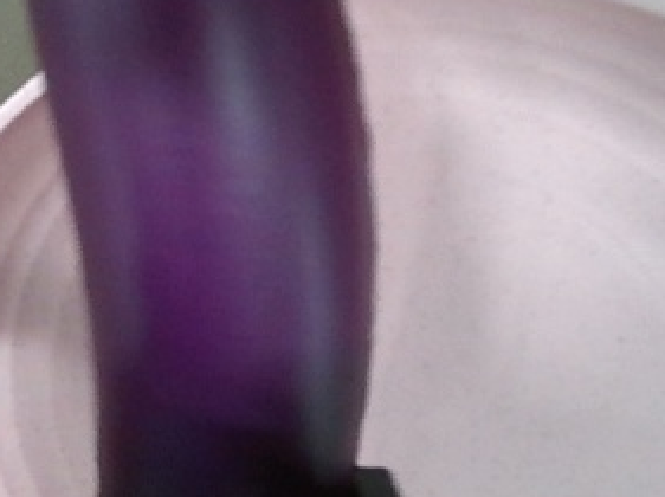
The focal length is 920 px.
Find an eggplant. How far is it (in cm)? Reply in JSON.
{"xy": [188, 22], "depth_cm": 10.4}
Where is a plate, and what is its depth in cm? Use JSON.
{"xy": [661, 370], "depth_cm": 16.5}
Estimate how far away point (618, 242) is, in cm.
15.8
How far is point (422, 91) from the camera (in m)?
0.154
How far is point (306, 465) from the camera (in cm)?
12.8
